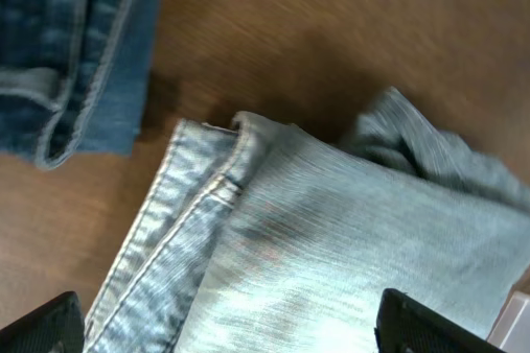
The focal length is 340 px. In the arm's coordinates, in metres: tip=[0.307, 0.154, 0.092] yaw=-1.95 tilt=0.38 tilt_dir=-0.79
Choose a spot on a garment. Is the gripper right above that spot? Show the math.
Garment: pixel (24, 69)
Spot straight below the gripper: (206, 239)
Gap right in the image ≈ -0.070 m
Gap up in the image ≈ 0.073 m
Image right, in the arm's axes = (cos(yaw), sin(yaw)) = (cos(-1.95), sin(-1.95)) = (-0.370, -0.929)
Image up, in the arm's axes = (-sin(yaw), cos(yaw)) = (0.929, -0.370)
Move = gap right · image right + gap up · image up = -0.070 · (-0.370, -0.929) + 0.073 · (0.929, -0.370) = (0.094, 0.038) m
New position = tip + move = (0.307, 0.154) + (0.094, 0.038) = (0.401, 0.192) m
Length of the move = √(0.094² + 0.038²) = 0.101 m
Lined up (within 0.02 m)? 0.101 ≥ 0.02, so no
